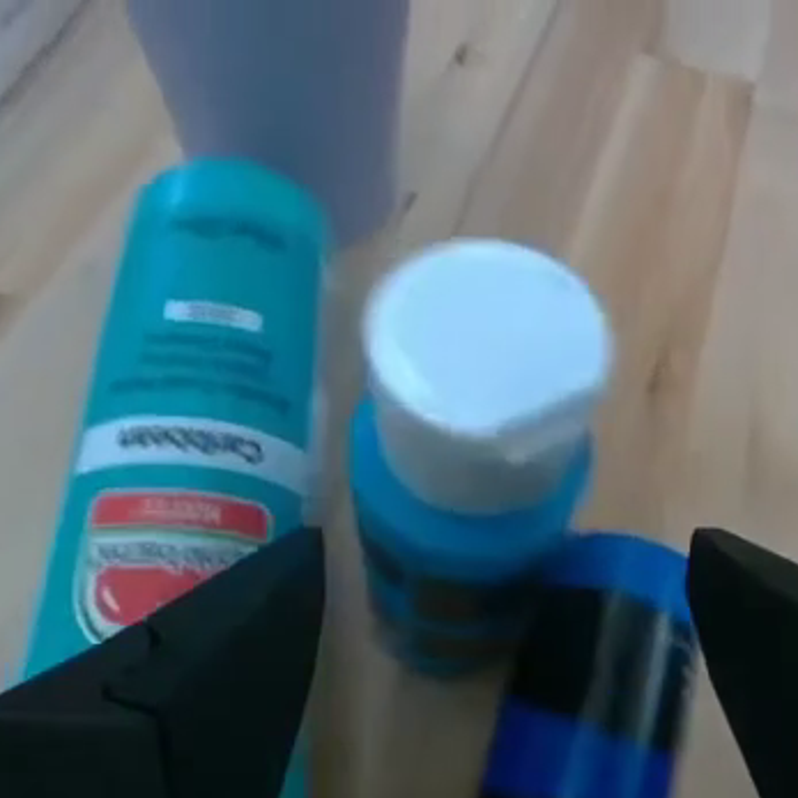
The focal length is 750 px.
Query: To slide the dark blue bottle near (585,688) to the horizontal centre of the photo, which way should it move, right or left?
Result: left
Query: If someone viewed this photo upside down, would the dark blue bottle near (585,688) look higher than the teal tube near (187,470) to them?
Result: yes
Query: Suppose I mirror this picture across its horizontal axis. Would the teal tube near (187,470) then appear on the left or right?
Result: left
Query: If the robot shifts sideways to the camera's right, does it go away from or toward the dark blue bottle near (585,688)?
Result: toward
